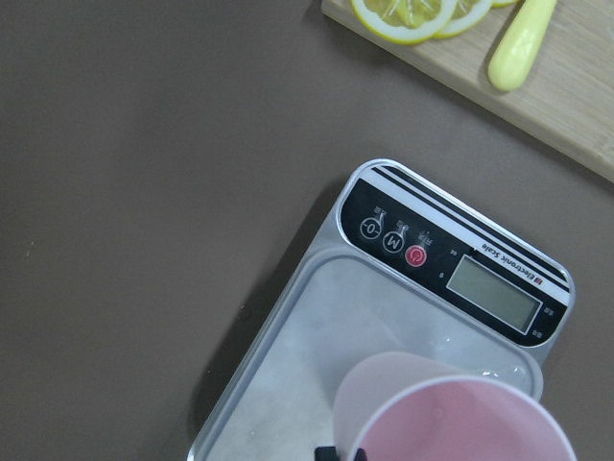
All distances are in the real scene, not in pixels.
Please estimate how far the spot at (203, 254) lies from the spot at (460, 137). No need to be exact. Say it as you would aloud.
One hundred sixty-seven millimetres.
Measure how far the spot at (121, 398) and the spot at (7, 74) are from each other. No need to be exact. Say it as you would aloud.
One hundred eighty-nine millimetres.
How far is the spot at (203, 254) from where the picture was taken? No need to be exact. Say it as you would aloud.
Two hundred fifty-four millimetres.
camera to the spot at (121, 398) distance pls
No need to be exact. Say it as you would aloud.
Two hundred fifty millimetres.
